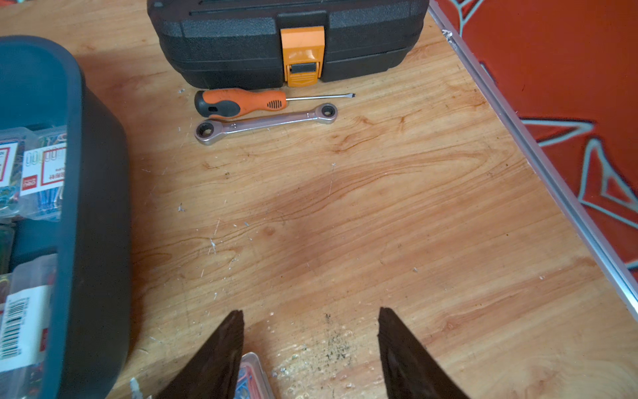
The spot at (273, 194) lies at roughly 20.4 centimetres from the camera.
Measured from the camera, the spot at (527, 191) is 21.5 centimetres away.
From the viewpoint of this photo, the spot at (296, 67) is 20.8 centimetres away.
